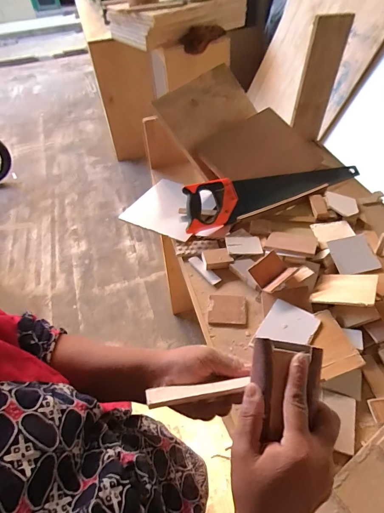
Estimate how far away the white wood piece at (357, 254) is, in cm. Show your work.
Endpoints: (333, 261), (373, 251)
True span ≈ 8.6 cm
Apparent span = √((373 - 333)² + (261 - 251)²) = 41 px
Focal length ≈ 320 px
Distance from the camera = focal length · true span / apparent span = 320 · 8.6 / 41 = 67.1 cm
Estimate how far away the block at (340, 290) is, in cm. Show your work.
Endpoints: (310, 294), (376, 294)
True span ≈ 12.3 cm
Apparent span = 376 - 310 = 66 px
Distance from the camera = focal length · true span / apparent span = 320 · 12.3 / 66 = 59.6 cm
